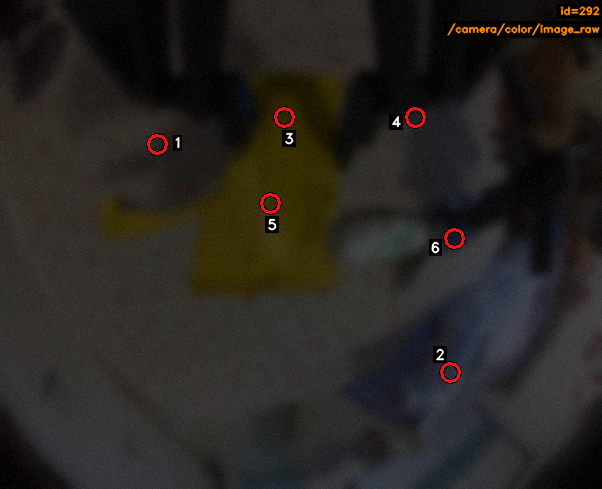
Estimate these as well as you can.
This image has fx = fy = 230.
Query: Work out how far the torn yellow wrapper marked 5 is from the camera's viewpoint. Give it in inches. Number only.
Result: 3.6
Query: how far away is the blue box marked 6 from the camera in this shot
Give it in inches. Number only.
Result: 9.9
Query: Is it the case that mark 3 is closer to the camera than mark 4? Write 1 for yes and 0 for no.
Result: 1
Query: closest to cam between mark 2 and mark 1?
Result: mark 1
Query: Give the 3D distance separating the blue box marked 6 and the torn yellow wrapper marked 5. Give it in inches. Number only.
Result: 10.6
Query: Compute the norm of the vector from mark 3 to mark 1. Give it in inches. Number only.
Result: 4.3
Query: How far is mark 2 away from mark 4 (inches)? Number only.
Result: 13.3
